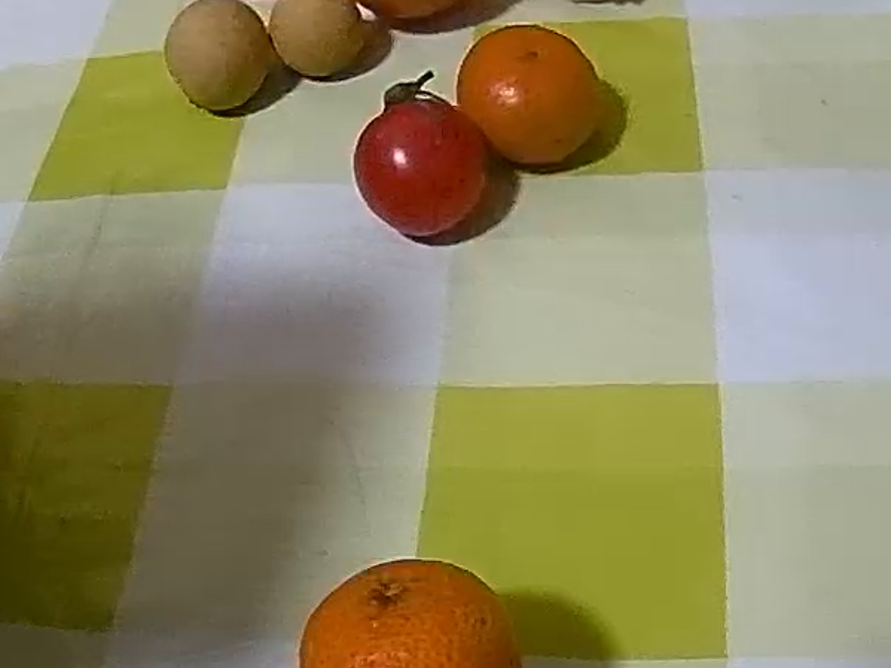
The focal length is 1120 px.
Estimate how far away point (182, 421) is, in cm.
22.9
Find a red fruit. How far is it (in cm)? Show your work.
Position in the image: (420, 164)
Edge pixels: (377, 116), (466, 216)
Size in pixels = sqrt((466 - 377)^2 + (216 - 116)^2) = 134 px
True size ≈ 3.0 cm
Distance = focal length * true size / size in pixels = 1120 * 3.0 / 134 = 25.1 cm
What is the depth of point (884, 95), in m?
0.24
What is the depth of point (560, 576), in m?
0.20
